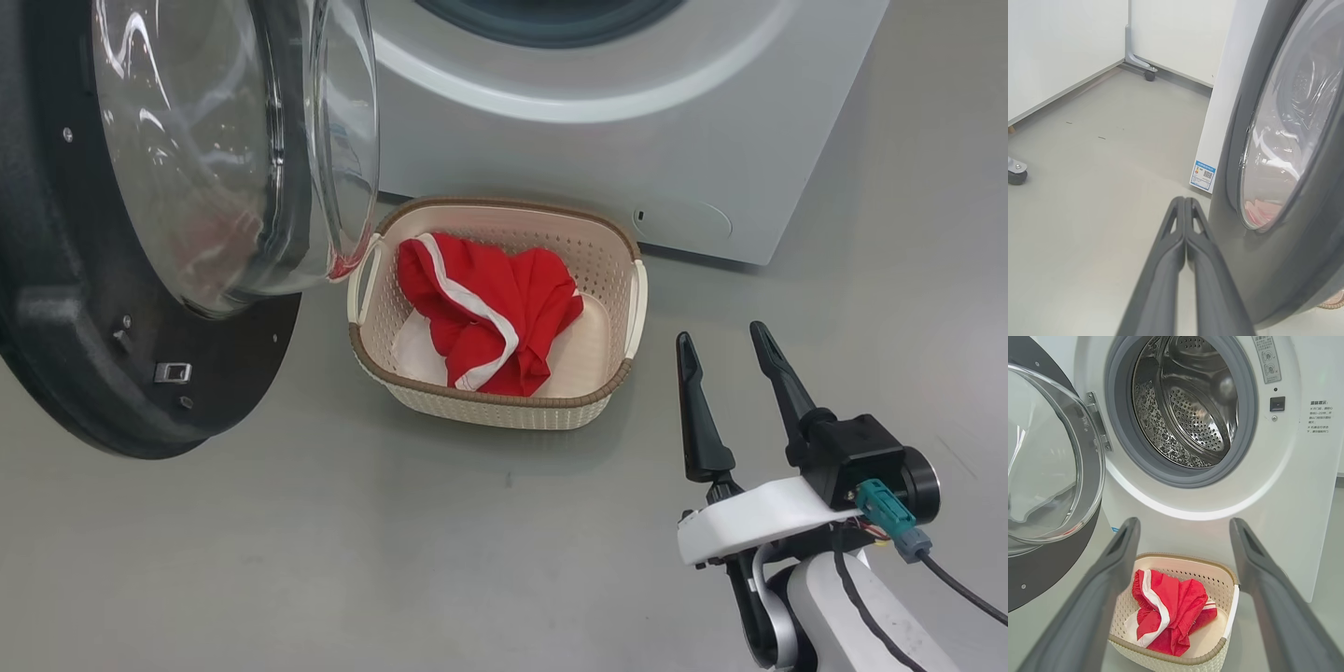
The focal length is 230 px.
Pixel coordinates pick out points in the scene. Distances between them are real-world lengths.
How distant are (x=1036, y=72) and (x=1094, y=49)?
0.892 feet

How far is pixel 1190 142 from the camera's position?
83.9cm

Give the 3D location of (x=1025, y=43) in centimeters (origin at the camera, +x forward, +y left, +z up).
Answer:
(68.0, 46.4, 38.5)

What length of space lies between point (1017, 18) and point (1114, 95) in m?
0.40

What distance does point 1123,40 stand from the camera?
104.1cm

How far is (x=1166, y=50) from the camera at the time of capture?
1.02 m

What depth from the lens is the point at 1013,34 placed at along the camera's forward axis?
63.5cm

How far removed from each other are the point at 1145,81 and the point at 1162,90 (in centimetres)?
9.5

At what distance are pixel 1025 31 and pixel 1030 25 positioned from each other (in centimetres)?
2.4

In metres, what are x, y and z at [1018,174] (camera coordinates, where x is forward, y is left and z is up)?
(0.586, 0.407, -0.016)

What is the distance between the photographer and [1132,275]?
0.50 m

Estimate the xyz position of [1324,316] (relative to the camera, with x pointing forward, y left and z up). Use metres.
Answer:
(0.524, -0.355, -0.355)

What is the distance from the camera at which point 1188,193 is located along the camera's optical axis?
68.3 centimetres

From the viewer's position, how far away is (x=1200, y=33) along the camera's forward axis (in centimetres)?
90.0

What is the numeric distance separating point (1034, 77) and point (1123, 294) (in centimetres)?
74.3

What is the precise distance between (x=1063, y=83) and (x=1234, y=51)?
2.391 ft

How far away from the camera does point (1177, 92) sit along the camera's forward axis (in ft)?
3.44

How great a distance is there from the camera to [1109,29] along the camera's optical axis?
3.077 feet
